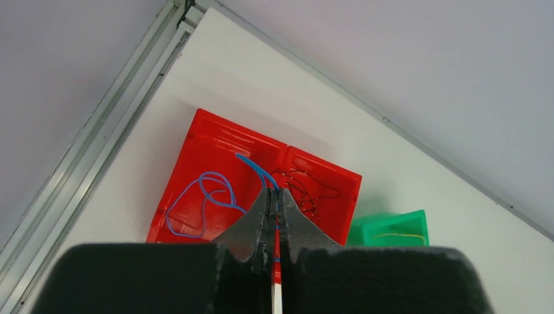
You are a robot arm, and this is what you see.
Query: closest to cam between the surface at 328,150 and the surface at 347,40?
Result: The surface at 347,40.
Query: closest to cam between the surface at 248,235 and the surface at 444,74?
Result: The surface at 248,235.
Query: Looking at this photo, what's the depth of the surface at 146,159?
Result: Roughly 14.8in.
